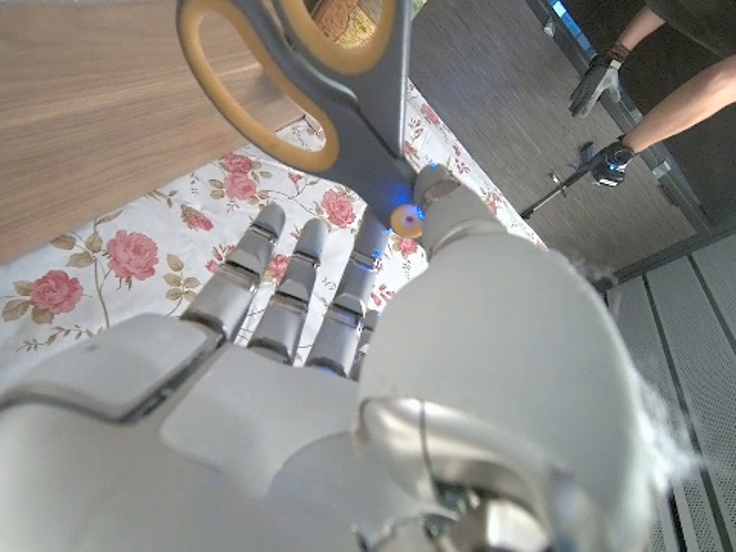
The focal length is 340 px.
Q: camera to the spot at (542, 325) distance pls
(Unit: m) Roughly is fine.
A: roughly 0.06 metres
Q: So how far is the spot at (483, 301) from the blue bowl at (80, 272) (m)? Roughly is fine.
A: This photo doesn't show any blue bowl.
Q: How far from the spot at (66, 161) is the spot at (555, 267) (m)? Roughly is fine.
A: roughly 0.42 metres
